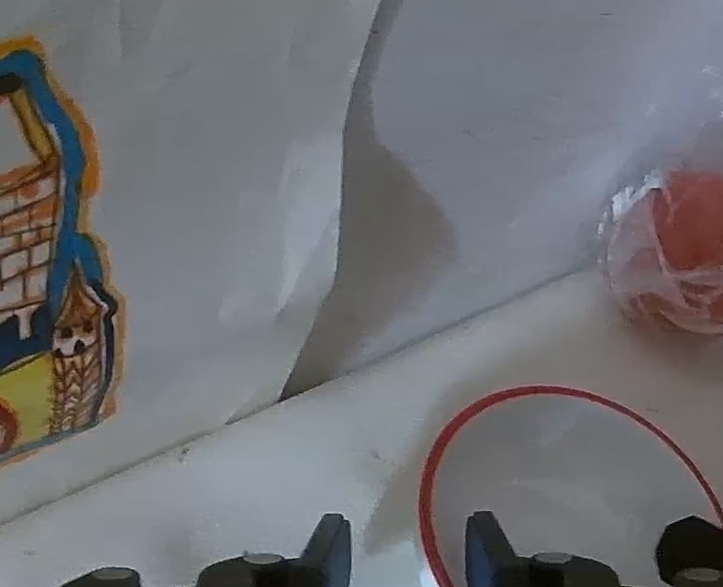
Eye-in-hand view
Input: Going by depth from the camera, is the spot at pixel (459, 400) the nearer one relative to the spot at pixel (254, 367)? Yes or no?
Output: No
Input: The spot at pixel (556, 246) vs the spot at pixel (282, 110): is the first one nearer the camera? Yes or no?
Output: No
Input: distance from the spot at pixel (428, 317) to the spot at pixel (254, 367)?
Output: My estimate is 7.8 cm.
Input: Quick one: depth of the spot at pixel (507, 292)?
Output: Its depth is about 26.6 cm.
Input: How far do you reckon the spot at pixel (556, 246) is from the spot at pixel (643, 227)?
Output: Close to 3.6 cm.
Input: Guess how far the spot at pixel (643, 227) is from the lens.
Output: Depth: 25.7 cm.
